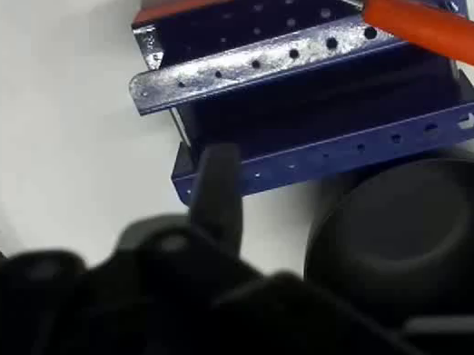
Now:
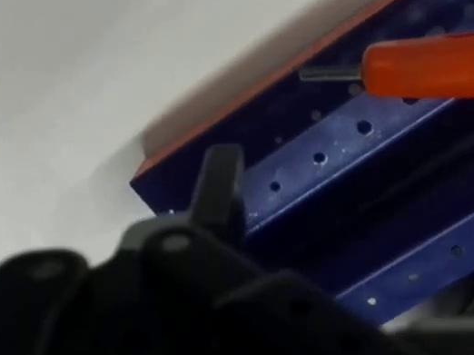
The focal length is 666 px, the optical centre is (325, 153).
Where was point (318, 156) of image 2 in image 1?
[293, 53]
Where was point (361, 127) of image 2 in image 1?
[330, 42]
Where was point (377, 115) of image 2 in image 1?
[343, 38]
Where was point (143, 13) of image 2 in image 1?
out of view
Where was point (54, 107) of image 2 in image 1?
out of view
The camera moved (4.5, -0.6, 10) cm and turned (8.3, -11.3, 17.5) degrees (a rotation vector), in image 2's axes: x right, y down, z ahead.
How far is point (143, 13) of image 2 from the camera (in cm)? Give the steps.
Match in image 1: out of view, so can't triangulate
Estimated depth ≈ 28.5 cm
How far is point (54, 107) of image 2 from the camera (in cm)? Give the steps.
Match in image 1: out of view, so can't triangulate
Estimated depth ≈ 29.9 cm
